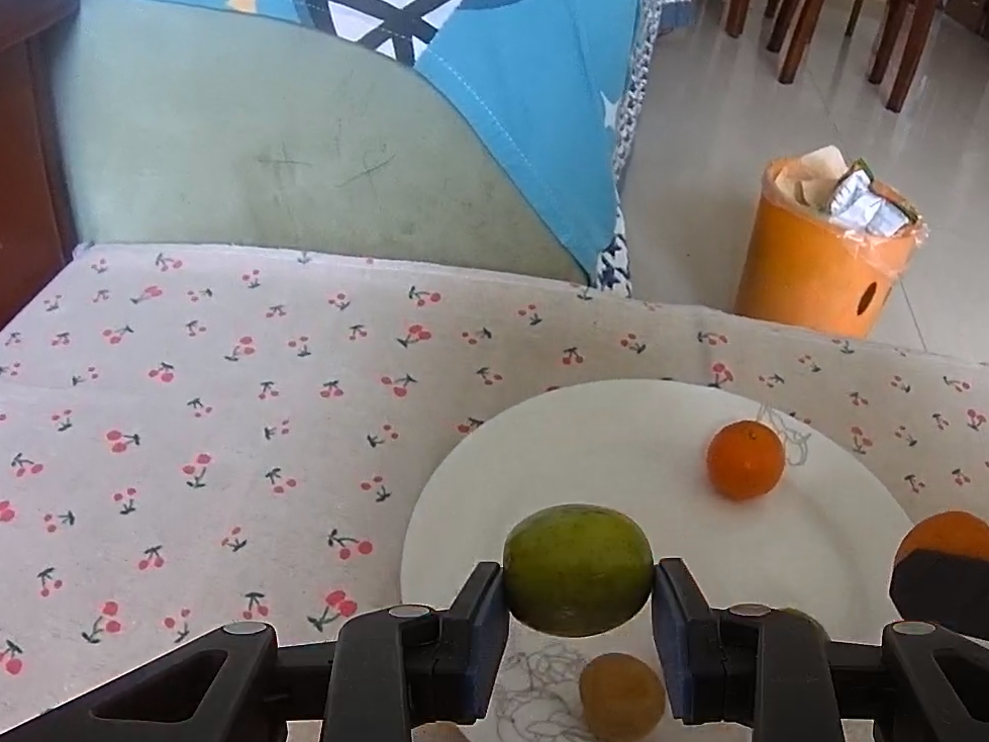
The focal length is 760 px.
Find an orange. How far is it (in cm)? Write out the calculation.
Pixel: (745, 453)
Edge pixels: (706, 460), (785, 460)
Apparent size = 785 − 706 = 79 px
True size ≈ 3.3 cm
Depth = focal length × true size ÷ apparent size = 760 × 3.3 ÷ 79 = 31.7 cm
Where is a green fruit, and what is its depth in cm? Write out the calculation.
Pixel: (576, 566)
Edge pixels: (577, 504), (577, 636)
Apparent size = 636 − 504 = 132 px
True size ≈ 2.6 cm
Depth = focal length × true size ÷ apparent size = 760 × 2.6 ÷ 132 = 15.0 cm
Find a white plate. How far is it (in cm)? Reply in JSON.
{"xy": [817, 544], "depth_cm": 29.9}
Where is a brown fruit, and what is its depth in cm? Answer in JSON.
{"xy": [621, 689], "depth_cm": 21.8}
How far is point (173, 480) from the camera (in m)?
0.273
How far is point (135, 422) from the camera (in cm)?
29.2
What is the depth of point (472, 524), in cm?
27.8
